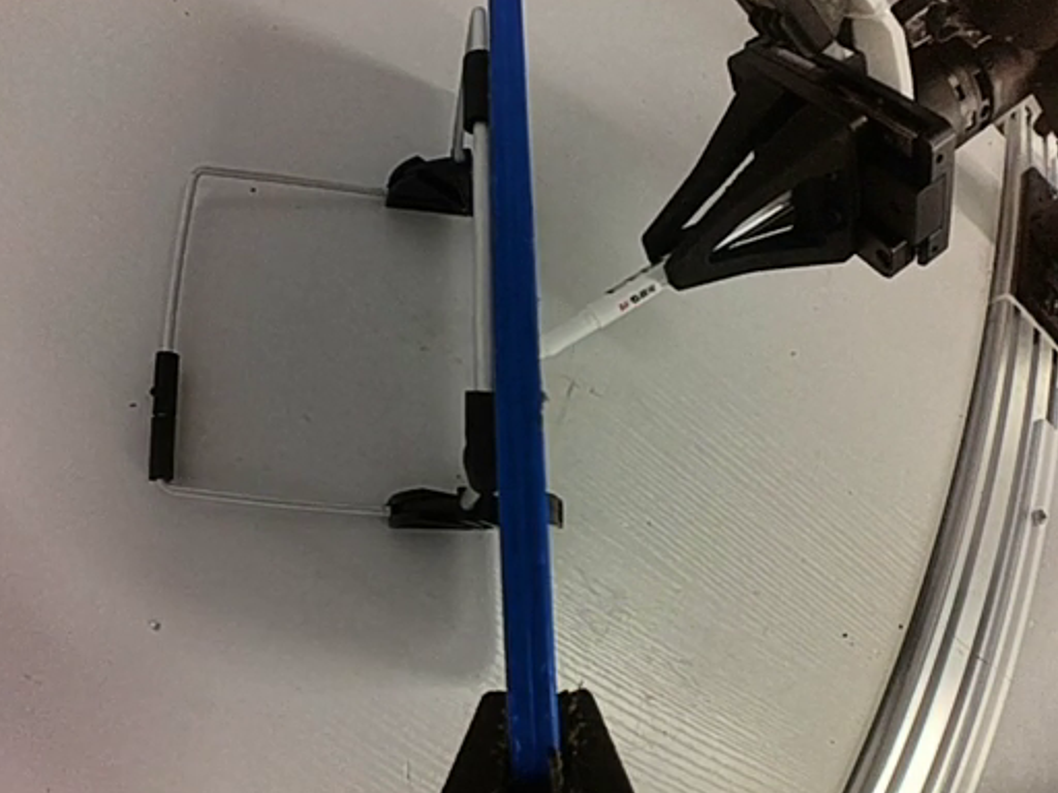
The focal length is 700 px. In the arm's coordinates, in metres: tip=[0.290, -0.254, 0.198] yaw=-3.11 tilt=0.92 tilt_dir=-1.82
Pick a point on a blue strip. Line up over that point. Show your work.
Blue strip: at (517, 381)
Where the gripper would land: (384, 671)
Error right in the picture ≈ -0.012 m, ignoring height (the point only appears right of the landing spot because of the viewpoint)
Error up in the picture ≈ 0.042 m
Picture right, in the arm's axes = (cos(yaw), sin(yaw)) = (cos(-3.11), sin(-3.11)) = (-1.000, -0.032)
Picture up, in the arm's axes = (-sin(yaw), cos(yaw)) = (0.032, -1.000)
Move = error right × picture right + error up × picture up = -0.012 × (-1.000, -0.032) + 0.042 × (0.032, -1.000) = (0.013, -0.042) m
Target = tip + move = (0.290, -0.254) + (0.013, -0.042) = (0.303, -0.296) m
Distance to move = √(0.013² + (-0.042)²) = 0.044 m
Lined up before moving (within 0.02 m)? 0.044 ≥ 0.02, so no
